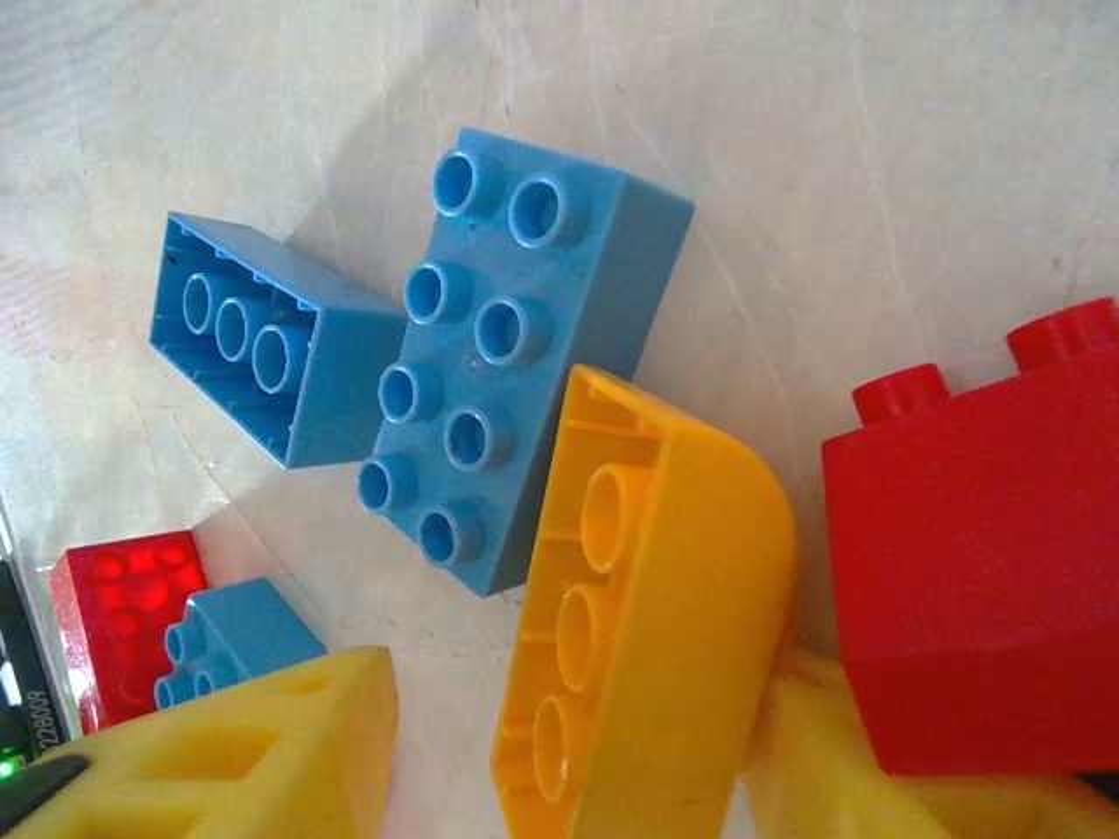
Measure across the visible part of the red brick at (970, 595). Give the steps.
Real span ≈ 3.3 cm
Endpoints: (970, 392), (970, 773)
Apparent span = 773 − 392 = 381 px
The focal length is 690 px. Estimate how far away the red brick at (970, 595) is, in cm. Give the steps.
Depth = focal length × real span ÷ apparent span = 690 × 3.3 ÷ 381 = 6.0 cm
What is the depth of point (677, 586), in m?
0.072
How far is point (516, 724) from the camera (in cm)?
9.5
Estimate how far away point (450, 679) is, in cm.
13.5
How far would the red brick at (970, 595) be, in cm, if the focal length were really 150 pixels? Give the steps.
Depth = focal length × real span ÷ apparent span = 150 × 3.3 ÷ 381 = 1.3 cm
